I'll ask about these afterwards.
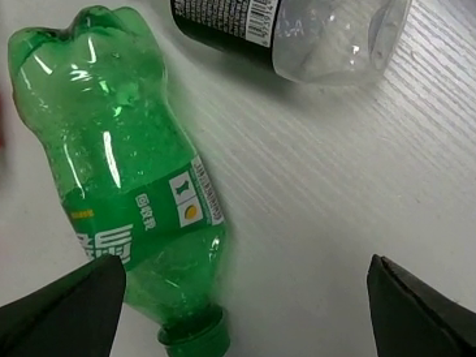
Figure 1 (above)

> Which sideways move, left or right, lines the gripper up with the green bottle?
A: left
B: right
A
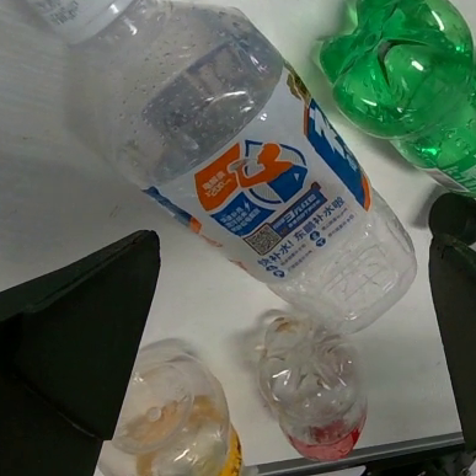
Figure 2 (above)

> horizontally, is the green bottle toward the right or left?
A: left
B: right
B
